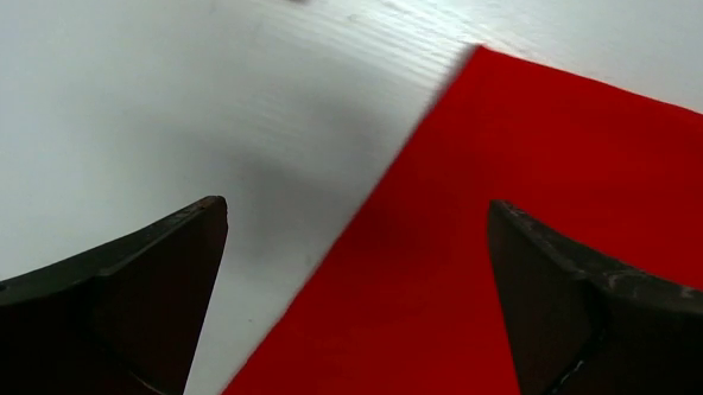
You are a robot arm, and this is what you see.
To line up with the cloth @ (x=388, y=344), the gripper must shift right.
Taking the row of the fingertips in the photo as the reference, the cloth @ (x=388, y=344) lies below it.
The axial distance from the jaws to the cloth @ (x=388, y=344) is 0.3 in.
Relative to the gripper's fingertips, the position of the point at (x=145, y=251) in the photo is lower.
